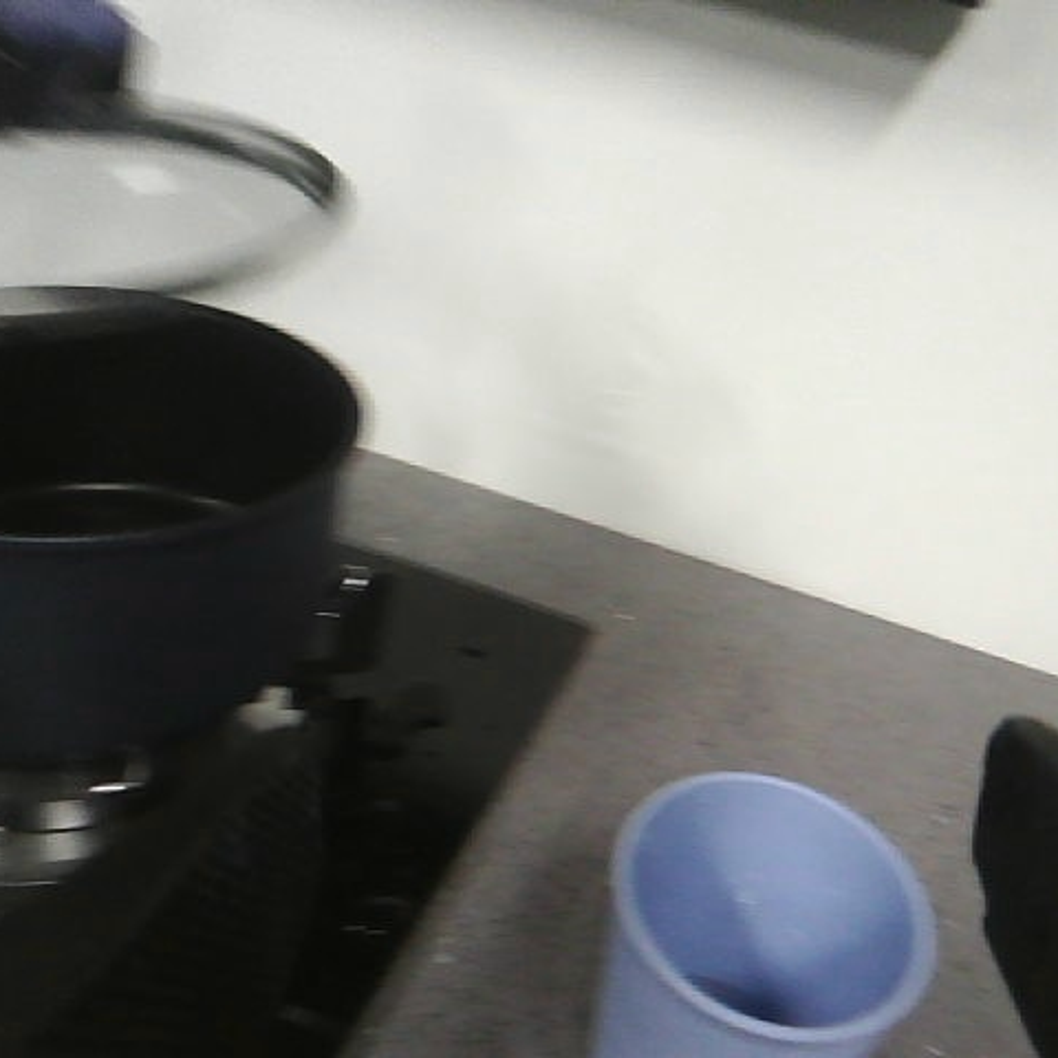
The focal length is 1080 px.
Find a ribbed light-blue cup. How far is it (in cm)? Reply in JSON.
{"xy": [772, 935], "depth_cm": 32.8}
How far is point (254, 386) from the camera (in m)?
0.400
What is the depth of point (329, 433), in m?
0.370
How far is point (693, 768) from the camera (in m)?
0.477
